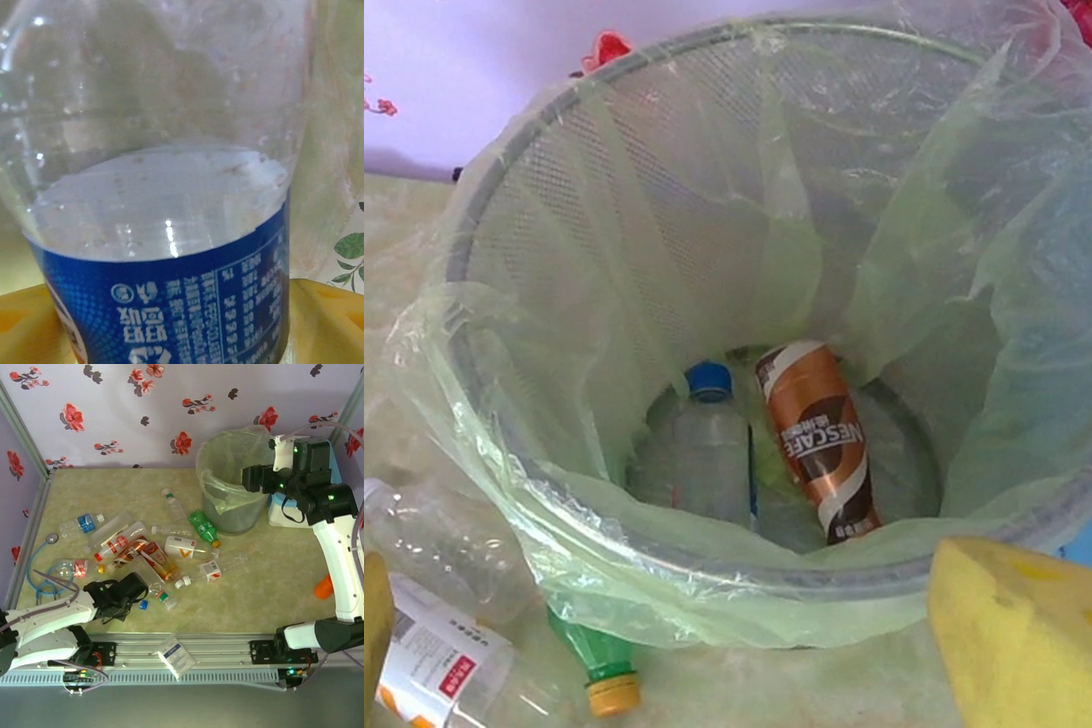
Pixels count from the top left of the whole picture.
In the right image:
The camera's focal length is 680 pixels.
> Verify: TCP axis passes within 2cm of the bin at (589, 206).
no
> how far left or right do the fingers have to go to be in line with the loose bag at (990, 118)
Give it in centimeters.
Maybe 14.0cm to the right.
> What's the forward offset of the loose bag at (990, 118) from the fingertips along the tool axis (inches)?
Close to 8.5in.
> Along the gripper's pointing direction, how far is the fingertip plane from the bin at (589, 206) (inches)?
10.4in from the fingertips.
